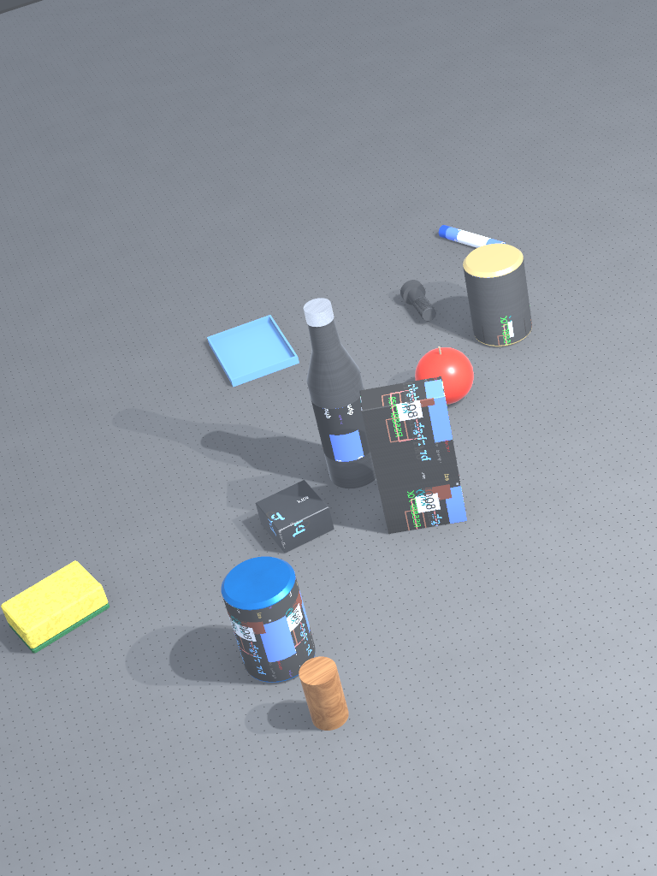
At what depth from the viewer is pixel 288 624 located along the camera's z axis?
149.6 centimetres

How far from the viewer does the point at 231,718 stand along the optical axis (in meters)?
1.511

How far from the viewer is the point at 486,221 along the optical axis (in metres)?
2.169

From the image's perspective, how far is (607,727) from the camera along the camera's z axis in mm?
1413

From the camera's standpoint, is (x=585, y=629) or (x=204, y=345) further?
(x=204, y=345)

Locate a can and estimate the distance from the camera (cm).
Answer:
[268, 618], 148.0 cm

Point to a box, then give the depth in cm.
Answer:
(294, 516), 168.3 cm

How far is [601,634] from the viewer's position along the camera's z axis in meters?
1.506

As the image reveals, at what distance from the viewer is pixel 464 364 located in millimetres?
1815

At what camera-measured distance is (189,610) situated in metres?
1.646

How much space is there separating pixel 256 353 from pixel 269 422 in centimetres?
15.2

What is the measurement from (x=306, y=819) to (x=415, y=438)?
16.49 inches

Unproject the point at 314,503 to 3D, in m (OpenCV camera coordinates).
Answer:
(-0.016, 0.072, 1.694)

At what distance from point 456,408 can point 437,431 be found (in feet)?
0.801

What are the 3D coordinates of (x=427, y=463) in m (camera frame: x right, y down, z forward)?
(0.104, 0.027, 1.624)

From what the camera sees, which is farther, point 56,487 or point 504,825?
point 56,487

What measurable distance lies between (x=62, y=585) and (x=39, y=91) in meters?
1.441

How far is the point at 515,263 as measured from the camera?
186.1cm
